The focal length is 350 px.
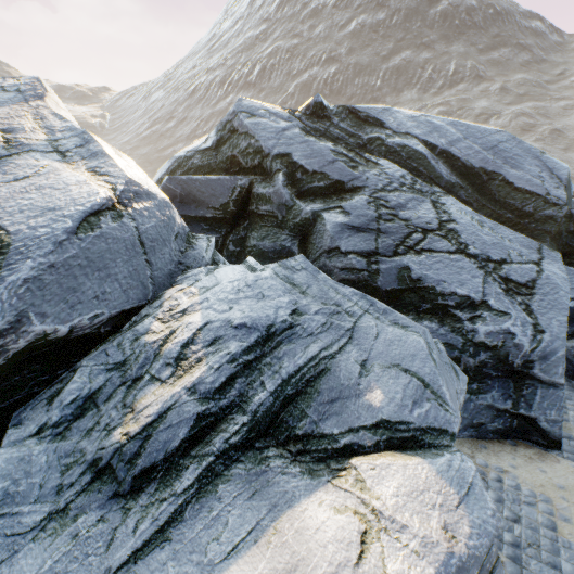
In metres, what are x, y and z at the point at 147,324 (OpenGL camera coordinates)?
(-2.34, -0.63, -5.63)

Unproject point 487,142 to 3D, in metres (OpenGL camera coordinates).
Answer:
(6.94, 5.01, -12.63)

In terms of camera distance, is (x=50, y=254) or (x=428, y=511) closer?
(x=428, y=511)

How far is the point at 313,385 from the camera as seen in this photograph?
4.99 metres

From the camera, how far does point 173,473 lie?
154 inches

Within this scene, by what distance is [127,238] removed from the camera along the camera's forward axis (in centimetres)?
610

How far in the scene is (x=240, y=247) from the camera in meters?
11.5

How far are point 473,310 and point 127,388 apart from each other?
718 cm

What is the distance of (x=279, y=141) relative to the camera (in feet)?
35.9

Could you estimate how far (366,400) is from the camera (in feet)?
15.7

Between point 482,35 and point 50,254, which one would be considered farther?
point 482,35

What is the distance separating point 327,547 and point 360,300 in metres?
4.00

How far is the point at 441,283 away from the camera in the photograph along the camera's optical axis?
8.17 metres

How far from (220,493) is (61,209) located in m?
5.01

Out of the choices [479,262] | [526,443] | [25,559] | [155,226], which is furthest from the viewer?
[479,262]

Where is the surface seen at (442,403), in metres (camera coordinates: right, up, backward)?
(2.04, -1.54, -4.72)

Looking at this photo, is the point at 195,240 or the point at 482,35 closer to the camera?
the point at 195,240

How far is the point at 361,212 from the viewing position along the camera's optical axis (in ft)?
31.0

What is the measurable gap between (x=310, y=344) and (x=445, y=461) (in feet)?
7.41

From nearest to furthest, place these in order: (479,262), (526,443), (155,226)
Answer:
(155,226), (526,443), (479,262)

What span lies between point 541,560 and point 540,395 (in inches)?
124

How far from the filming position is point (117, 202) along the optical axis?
6.26 meters

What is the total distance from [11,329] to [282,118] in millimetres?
10300
